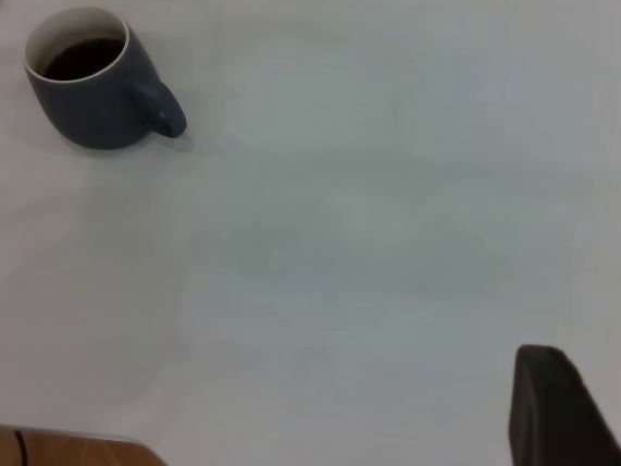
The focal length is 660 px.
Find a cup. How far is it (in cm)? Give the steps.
Position in the image: (104, 109)
Edges: (48, 117), (147, 55)
Apparent size = sqrt((147 - 48)**2 + (117 - 55)**2) = 117 px
Real size ~ 9.5 cm
Depth = focal length * real size / apparent size = 660 * 9.5 / 117 = 53.6 cm
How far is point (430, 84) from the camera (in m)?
0.615
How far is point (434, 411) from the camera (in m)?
0.472
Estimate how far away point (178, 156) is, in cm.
57.4
